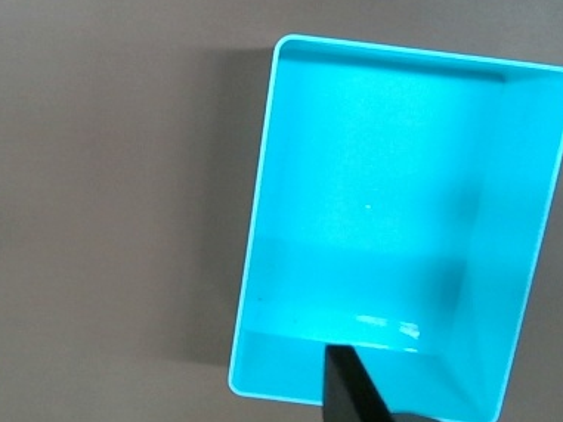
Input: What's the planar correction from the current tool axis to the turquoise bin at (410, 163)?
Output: Right by 8.4 inches / up by 0.0 inches.
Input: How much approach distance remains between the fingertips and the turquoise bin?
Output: 14.7 inches.
